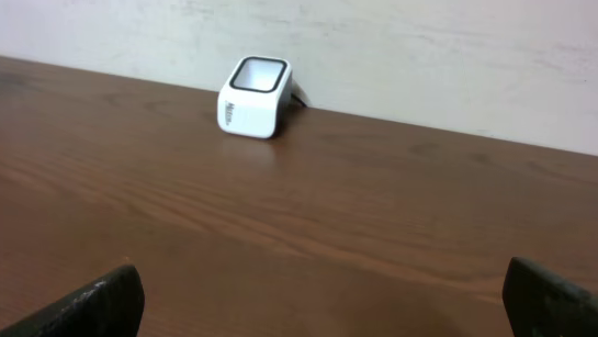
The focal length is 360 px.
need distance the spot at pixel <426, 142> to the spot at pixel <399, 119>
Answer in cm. 7 cm
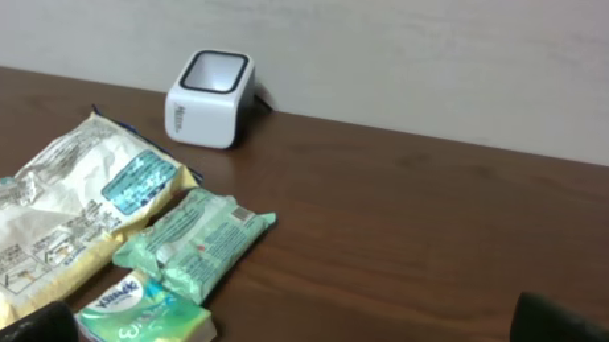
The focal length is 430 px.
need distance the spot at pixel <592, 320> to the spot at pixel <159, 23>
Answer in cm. 60 cm
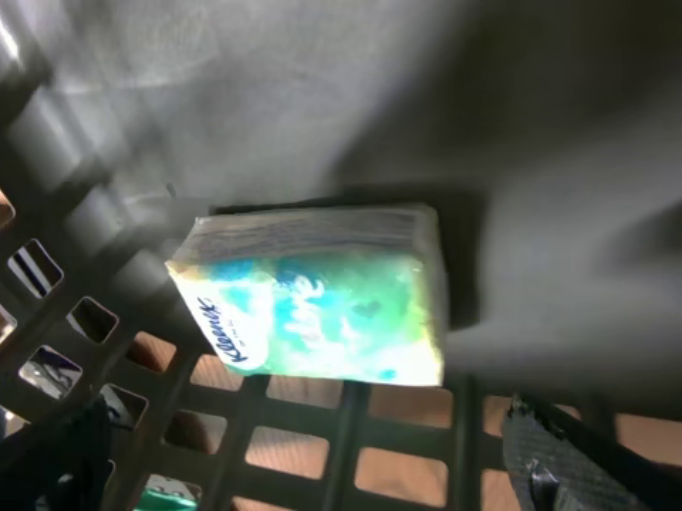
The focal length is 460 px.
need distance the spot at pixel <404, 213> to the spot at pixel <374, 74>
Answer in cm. 4 cm
